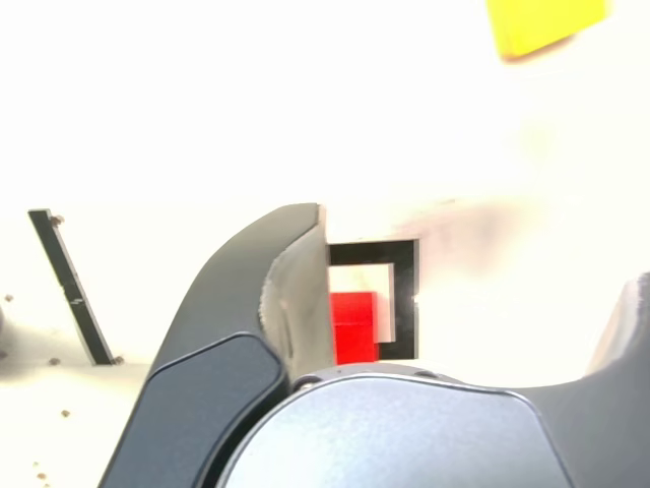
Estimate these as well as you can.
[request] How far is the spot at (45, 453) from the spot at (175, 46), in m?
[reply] They're about 0.441 m apart.
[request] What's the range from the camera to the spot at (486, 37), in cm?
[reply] 22.3 cm or so.
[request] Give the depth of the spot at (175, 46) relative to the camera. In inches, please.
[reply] Approximately 9.5 in.
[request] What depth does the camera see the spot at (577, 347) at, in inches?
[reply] It's roughly 11.8 in from the lens.
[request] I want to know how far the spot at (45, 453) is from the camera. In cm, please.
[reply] 42.1 cm, roughly.
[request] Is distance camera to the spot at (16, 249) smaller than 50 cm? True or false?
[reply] true
